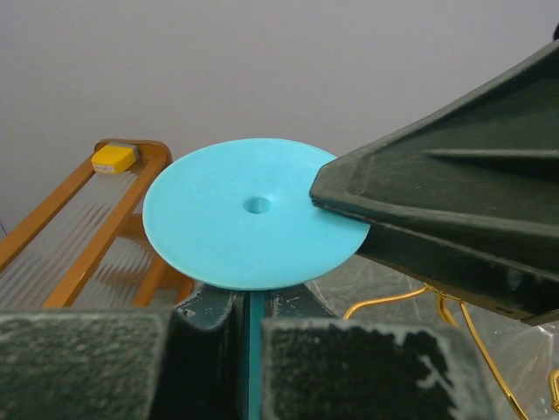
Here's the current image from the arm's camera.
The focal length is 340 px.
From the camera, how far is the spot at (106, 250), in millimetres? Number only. 333
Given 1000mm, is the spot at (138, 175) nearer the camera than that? Yes.
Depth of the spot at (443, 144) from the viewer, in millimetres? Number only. 99
